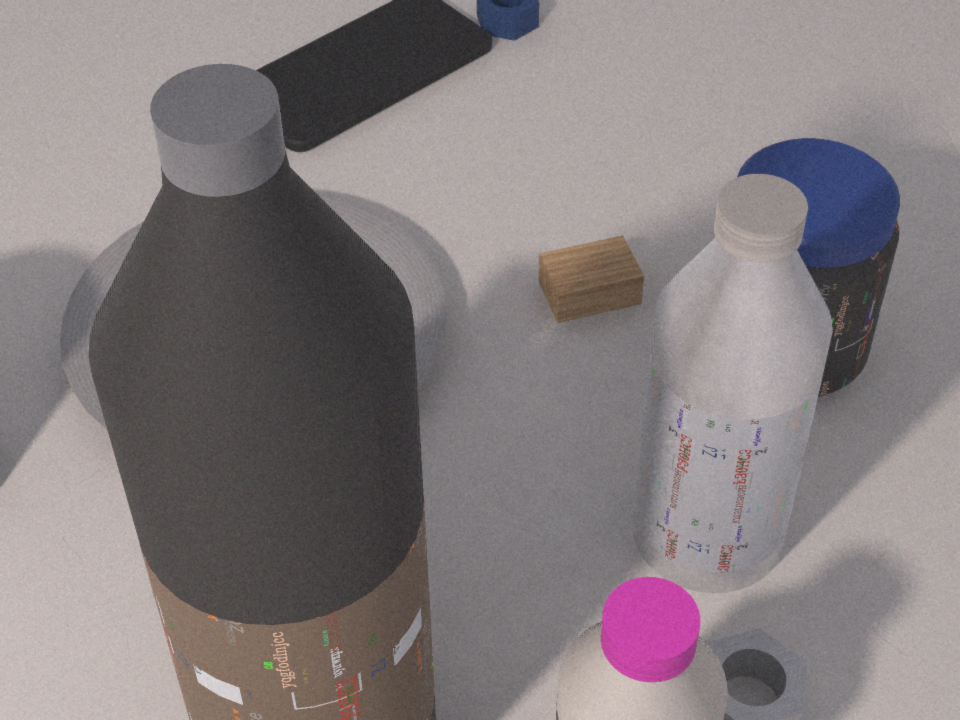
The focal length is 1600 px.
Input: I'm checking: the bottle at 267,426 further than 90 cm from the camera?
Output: Nope
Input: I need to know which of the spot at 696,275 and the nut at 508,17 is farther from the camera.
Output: I'd go with the nut at 508,17.
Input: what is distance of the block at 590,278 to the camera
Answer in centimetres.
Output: Approximately 74.7 cm.
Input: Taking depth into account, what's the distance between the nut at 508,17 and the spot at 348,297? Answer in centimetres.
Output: Approximately 51.5 cm.
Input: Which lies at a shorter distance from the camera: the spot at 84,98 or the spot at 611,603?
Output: I'd say the spot at 611,603.
